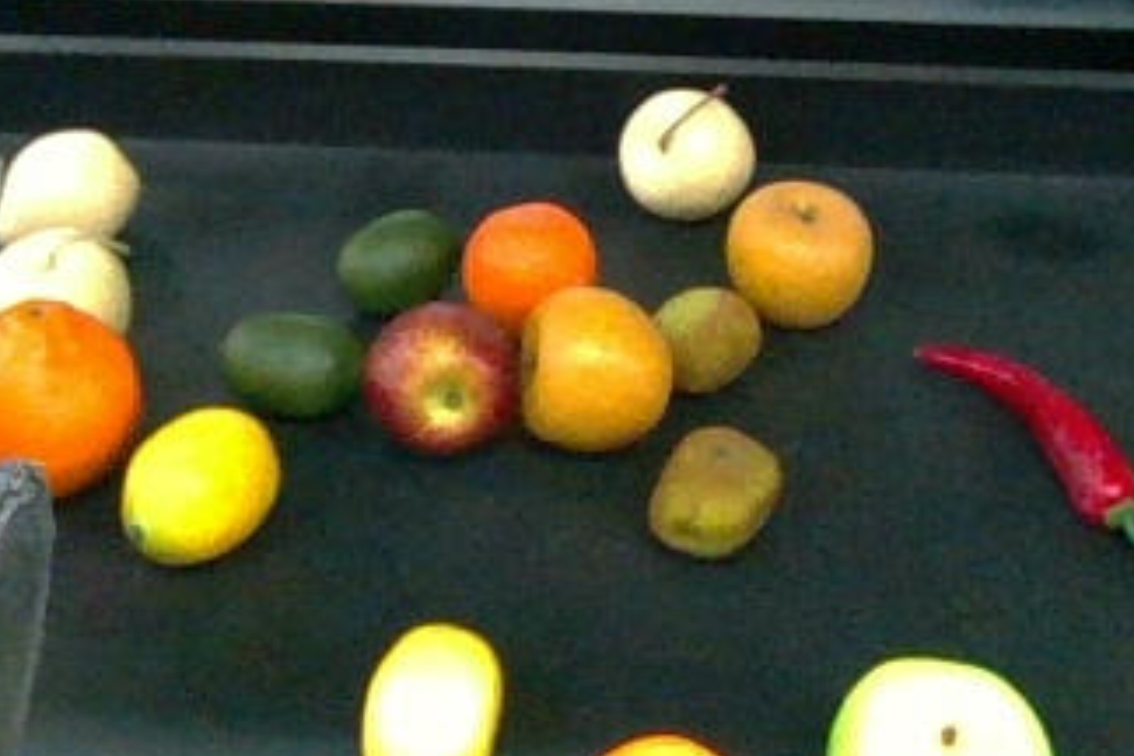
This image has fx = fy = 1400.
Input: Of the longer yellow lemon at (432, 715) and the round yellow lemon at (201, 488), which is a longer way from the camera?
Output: the round yellow lemon
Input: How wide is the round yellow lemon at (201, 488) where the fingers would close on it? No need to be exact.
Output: 3 inches
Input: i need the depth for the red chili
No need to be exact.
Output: 29 inches
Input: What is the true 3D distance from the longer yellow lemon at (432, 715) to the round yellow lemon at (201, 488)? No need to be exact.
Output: 7 inches
